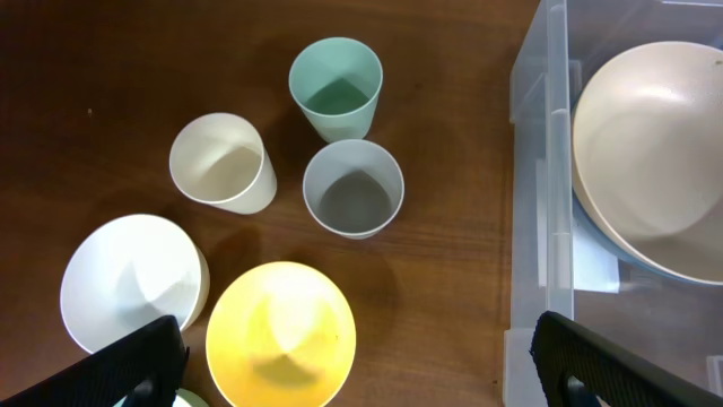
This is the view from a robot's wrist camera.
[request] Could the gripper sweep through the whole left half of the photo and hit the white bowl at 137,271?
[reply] yes
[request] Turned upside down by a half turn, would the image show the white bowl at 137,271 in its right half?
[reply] yes
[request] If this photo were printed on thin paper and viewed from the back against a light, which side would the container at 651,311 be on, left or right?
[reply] left
